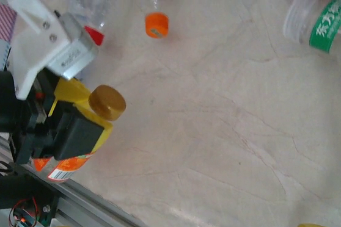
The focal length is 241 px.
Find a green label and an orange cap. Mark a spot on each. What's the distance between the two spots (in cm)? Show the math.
Green label: pixel (329, 21), depth ~ 18.9 cm
Orange cap: pixel (157, 24), depth ~ 29.9 cm
Gap in the image plane ~ 15.7 cm
Depth gap = 29.9 - 18.9 = 11.0 cm
Distance = sqrt(gap in the image plane**2 + depth gap**2) = sqrt(15.7**2 + 11.0**2) = 19.2 cm
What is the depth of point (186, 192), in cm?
29.7
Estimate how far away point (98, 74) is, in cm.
40.9
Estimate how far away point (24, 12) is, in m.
0.19
